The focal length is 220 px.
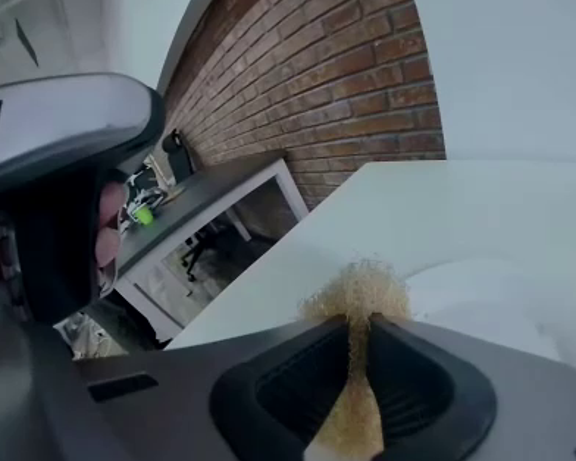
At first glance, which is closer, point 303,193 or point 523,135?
point 523,135

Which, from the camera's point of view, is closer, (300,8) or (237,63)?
(300,8)

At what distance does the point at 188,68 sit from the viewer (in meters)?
1.095

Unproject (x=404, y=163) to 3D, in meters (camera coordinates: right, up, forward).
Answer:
(0.183, 0.107, 0.309)

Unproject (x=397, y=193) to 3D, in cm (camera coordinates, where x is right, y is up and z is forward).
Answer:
(13.9, 4.8, 25.8)

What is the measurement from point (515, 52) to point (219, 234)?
7.699ft

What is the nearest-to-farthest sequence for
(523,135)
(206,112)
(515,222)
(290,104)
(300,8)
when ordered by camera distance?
(515,222)
(523,135)
(300,8)
(290,104)
(206,112)

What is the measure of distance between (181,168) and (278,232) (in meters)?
1.144

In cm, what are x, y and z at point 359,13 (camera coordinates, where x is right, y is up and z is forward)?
(12.2, 48.8, 34.7)

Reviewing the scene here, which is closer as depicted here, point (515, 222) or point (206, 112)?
point (515, 222)

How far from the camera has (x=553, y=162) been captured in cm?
13.6

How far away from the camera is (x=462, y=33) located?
0.142 m

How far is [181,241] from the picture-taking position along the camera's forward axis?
0.760m

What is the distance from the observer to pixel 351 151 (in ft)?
2.088

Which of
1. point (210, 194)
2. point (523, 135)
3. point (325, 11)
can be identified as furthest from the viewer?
point (210, 194)

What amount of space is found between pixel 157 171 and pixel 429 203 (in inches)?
145.52

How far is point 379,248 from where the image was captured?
20.3 centimetres

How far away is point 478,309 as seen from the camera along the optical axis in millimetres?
111

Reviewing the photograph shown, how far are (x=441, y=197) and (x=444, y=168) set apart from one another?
2.95 inches

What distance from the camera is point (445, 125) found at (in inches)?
9.19

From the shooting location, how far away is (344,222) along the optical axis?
265mm

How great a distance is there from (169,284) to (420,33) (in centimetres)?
267.0

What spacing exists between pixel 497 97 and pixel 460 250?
0.205 meters
